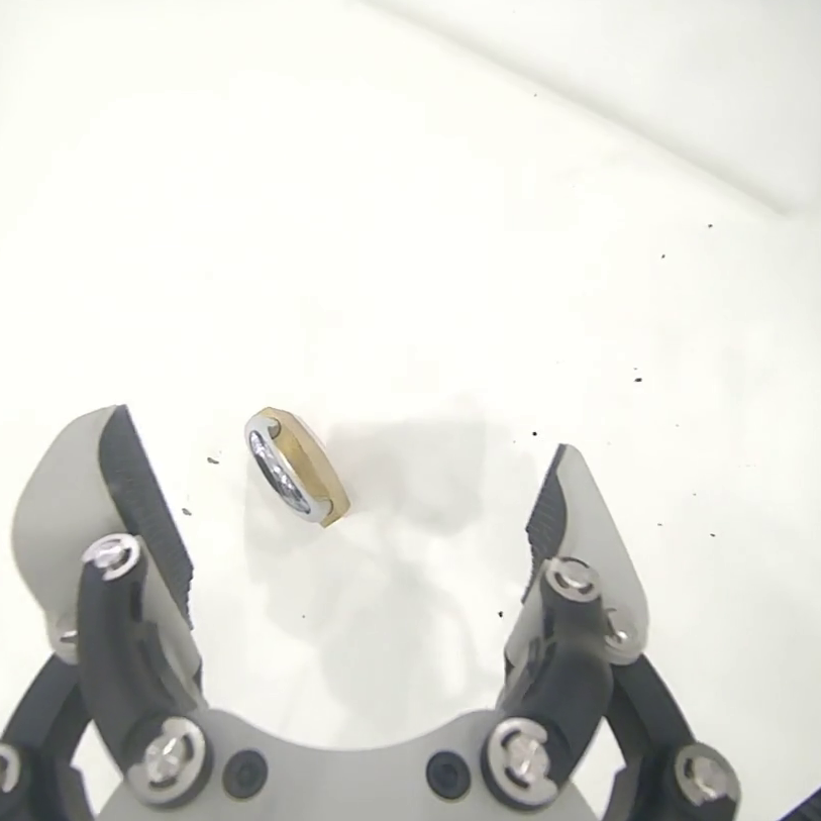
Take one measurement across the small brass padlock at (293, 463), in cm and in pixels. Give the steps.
Real size: about 4.5 cm
Opposite edges: (260, 410), (332, 523)
Size in the image = sqrt((332 - 260)^2 + (523 - 410)^2) = 134 px
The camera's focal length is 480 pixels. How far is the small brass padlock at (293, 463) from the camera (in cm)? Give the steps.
Distance = focal length * real size / size in the image = 480 * 4.5 / 134 = 16.1 cm
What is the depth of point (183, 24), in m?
0.196
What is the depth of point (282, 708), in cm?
19.6
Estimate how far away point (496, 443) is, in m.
0.188
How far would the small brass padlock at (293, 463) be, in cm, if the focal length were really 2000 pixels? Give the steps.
Distance = focal length * real size / size in the image = 2000 * 4.5 / 134 = 67.2 cm
